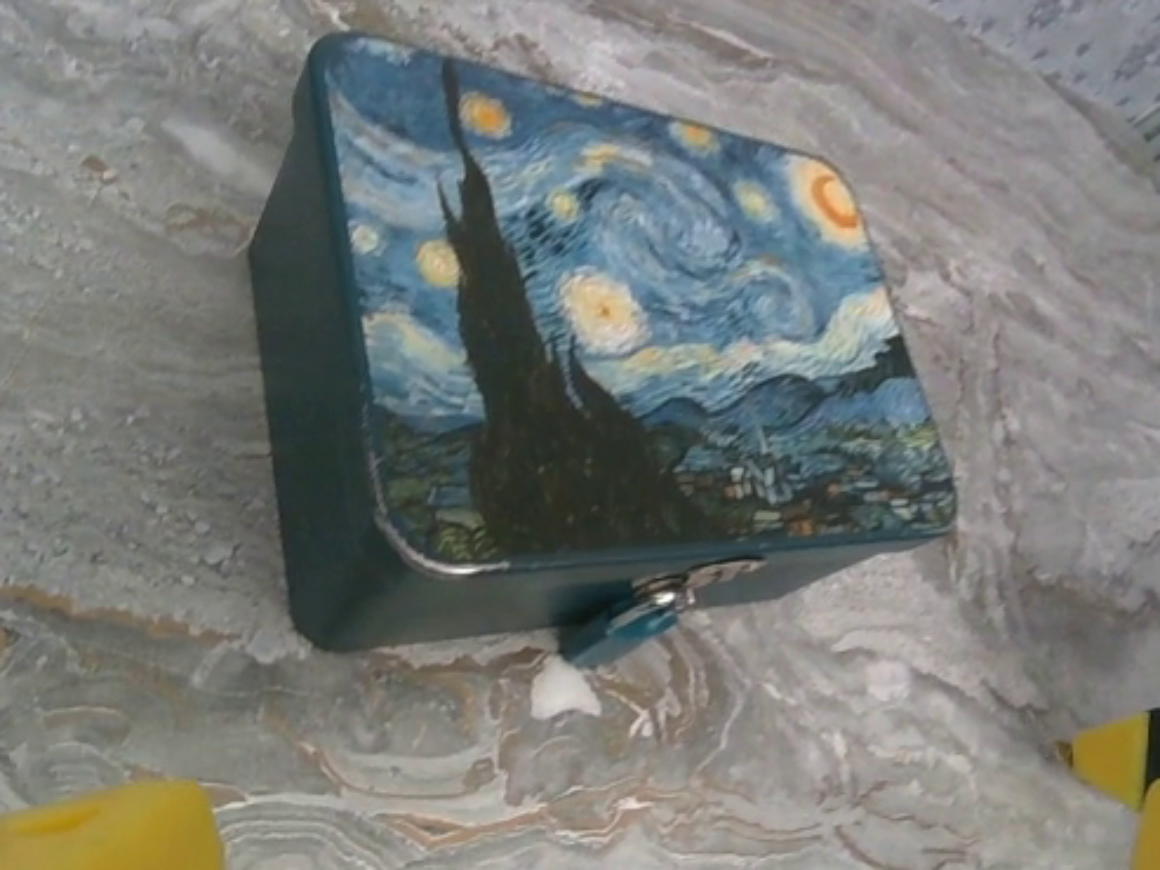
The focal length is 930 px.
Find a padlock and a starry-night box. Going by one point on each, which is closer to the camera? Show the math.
Padlock: pixel (645, 607), depth ≈ 24.1 cm
Starry-night box: pixel (605, 320), depth ≈ 21.7 cm
Compare the depths: 21.7 < 24.1
Answer: starry-night box
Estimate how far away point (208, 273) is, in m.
0.246
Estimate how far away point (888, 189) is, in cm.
46.7
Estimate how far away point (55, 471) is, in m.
0.208
